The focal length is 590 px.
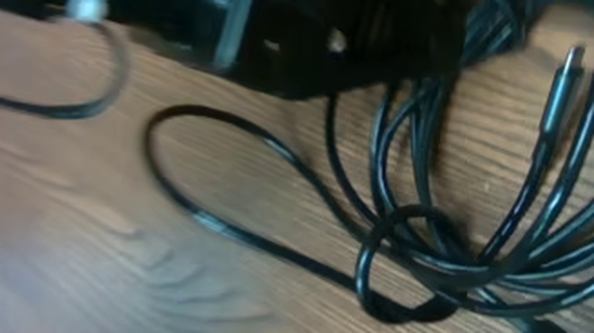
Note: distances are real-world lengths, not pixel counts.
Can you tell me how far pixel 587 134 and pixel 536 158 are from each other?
0.023m

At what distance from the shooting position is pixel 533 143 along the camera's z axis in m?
0.209

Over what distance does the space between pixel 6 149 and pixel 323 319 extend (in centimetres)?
39.0

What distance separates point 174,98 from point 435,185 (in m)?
0.197

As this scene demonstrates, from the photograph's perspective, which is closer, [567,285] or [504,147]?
[567,285]

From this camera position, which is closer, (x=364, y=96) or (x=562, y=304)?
(x=562, y=304)

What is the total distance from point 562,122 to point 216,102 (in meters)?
0.205

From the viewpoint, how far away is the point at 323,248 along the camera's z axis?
0.935 feet

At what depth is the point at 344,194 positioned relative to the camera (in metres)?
0.277

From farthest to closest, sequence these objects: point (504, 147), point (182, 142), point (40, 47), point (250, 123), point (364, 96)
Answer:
1. point (40, 47)
2. point (182, 142)
3. point (250, 123)
4. point (364, 96)
5. point (504, 147)

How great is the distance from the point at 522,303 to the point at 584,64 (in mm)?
90

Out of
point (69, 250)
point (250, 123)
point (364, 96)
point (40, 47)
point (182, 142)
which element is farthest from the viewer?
point (40, 47)

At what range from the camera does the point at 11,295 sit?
0.549m

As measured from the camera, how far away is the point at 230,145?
1.112ft

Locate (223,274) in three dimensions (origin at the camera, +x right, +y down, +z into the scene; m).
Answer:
(-0.040, 0.061, 0.339)

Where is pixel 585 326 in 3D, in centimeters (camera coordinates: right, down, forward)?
(10.2, 5.7, 19.1)

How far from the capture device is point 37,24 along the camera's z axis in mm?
525

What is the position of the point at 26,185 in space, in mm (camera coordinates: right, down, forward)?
(-219, 17, 532)

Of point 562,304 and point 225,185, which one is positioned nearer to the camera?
point 562,304

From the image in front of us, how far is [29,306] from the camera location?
1.711 ft

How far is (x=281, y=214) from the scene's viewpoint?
0.307 metres

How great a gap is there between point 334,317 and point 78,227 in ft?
0.841

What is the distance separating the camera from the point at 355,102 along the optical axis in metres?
0.274
